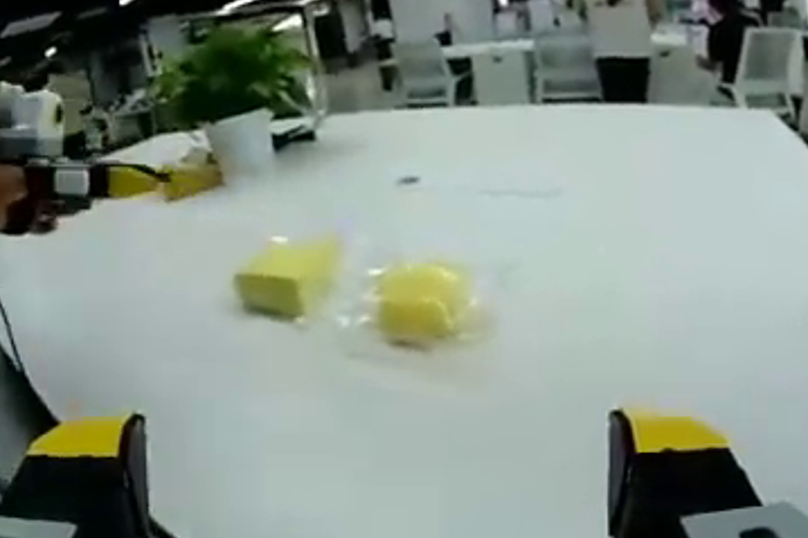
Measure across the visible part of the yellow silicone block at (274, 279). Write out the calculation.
Physical size ≈ 9.9 cm
Edges: (235, 282), (333, 277)
Size in pixels = √((333 - 235)² + (282 - 277)²) = 98 px
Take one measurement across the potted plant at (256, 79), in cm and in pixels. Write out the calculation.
Physical size ≈ 25.5 cm
Edges: (202, 127), (292, 48)
Size in pixels = √((292 - 202)² + (127 - 48)²) = 120 px
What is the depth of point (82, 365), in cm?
40.6
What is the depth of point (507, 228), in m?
0.538
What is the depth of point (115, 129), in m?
4.971
